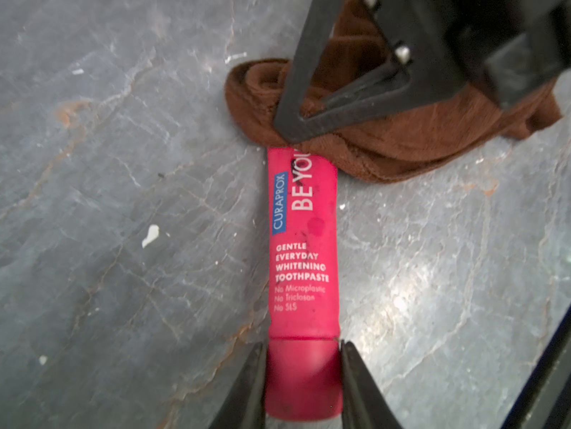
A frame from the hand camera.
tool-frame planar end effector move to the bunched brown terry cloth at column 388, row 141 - 44 mm to the right; 64 mm up
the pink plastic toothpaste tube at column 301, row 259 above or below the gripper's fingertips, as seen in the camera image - above
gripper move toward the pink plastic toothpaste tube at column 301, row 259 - 0 mm to the left; 30 mm up; 16 mm forward
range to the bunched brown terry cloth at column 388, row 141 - 123 mm
